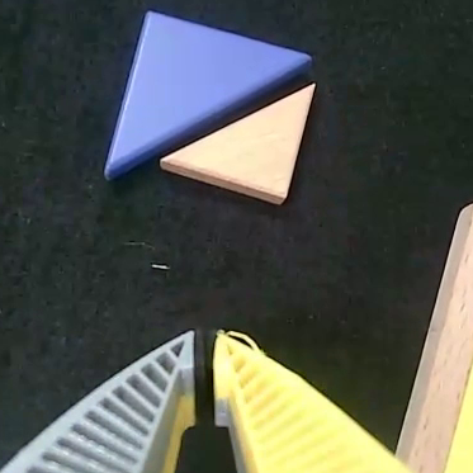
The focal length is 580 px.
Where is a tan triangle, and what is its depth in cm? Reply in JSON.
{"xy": [246, 147], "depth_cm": 16.1}
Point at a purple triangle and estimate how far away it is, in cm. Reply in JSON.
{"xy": [189, 84], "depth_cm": 16.2}
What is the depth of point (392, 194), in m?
0.171
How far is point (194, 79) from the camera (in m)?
0.162
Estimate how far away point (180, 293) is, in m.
0.158
